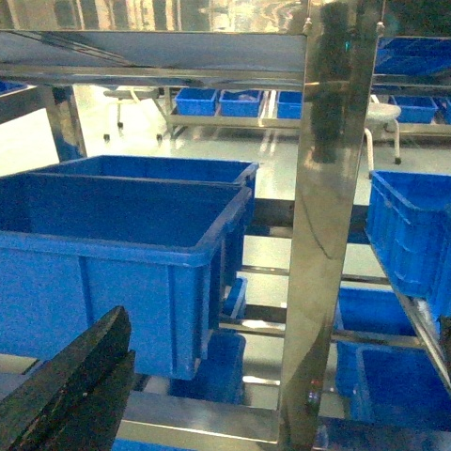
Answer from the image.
The horizontal offset in the image from the tool tip to the metal rack at x=314, y=46 is 25 mm right.
Distance from the claw tips to the blue tray at x=51, y=249 is estimated at 374 mm.
The scene depth at the metal rack at x=314, y=46 is 210 mm.
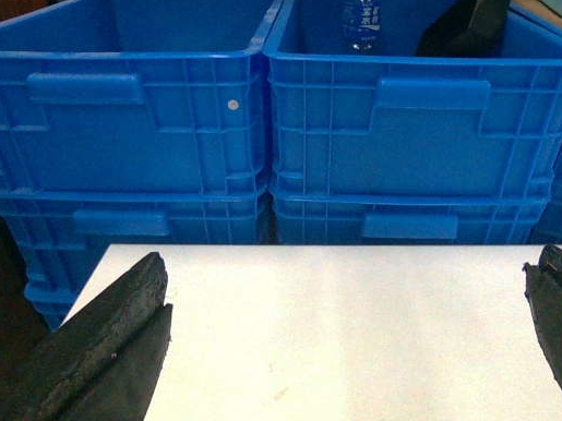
The horizontal offset in the image from the tool tip to the blue crate at x=394, y=123 is 74 mm right.
The scene depth at the blue crate at x=394, y=123 is 433 mm.
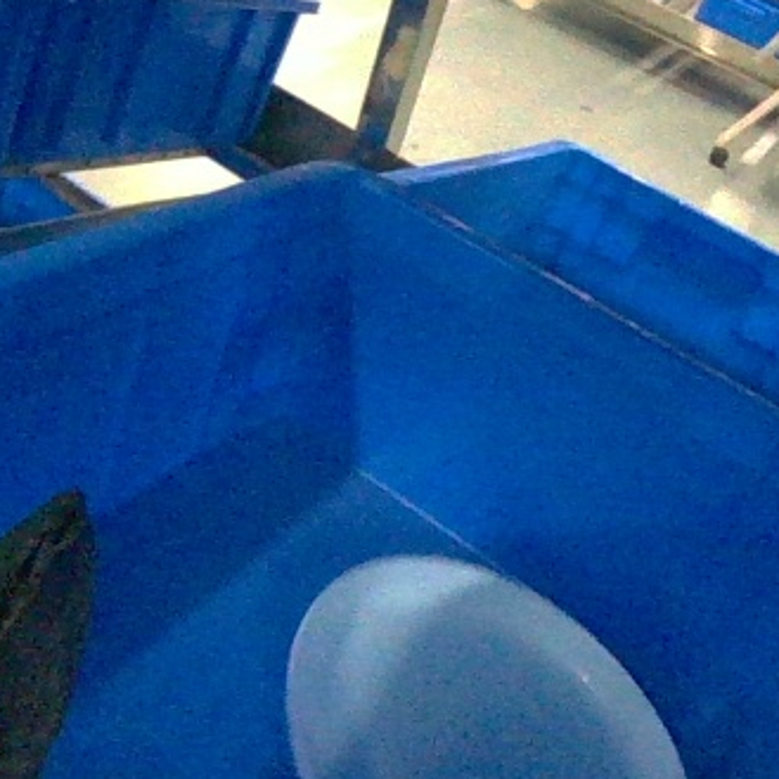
The horizontal offset in the image from the tool tip to the blue crate at x=290, y=382 is 77 mm left.
The scene depth at the blue crate at x=290, y=382 is 535 mm.
